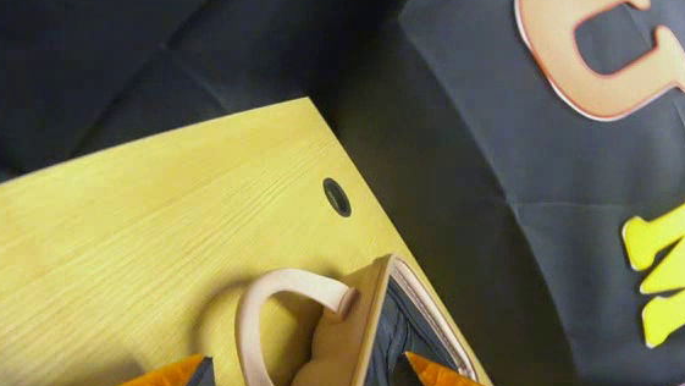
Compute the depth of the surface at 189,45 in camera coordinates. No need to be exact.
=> approximately 0.48 m
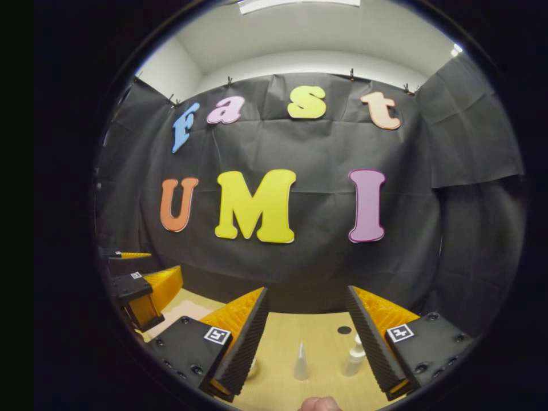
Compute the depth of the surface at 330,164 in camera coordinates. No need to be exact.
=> approximately 0.77 m
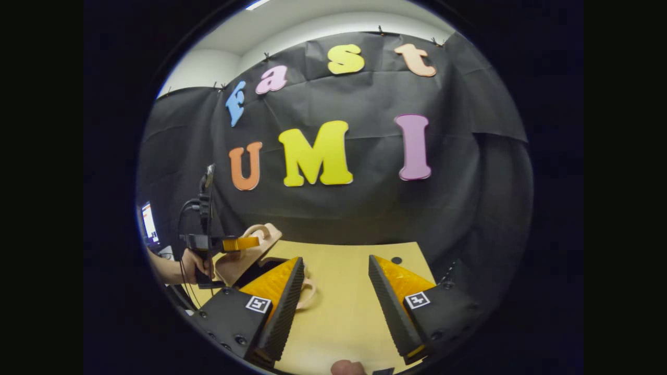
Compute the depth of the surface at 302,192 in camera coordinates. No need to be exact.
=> approximately 0.90 m
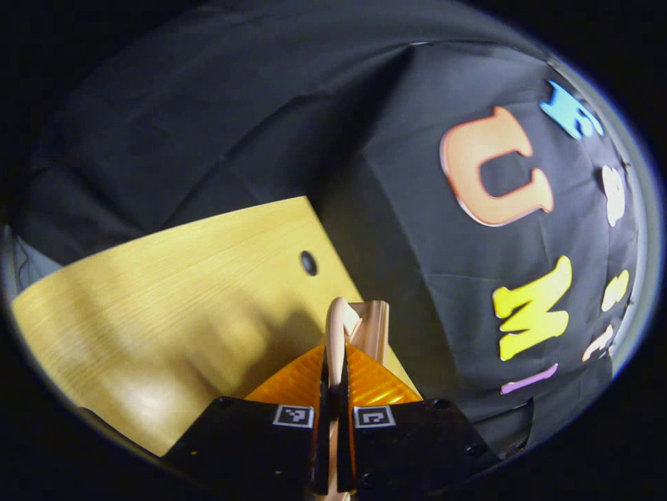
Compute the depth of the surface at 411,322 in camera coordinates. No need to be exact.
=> approximately 0.51 m
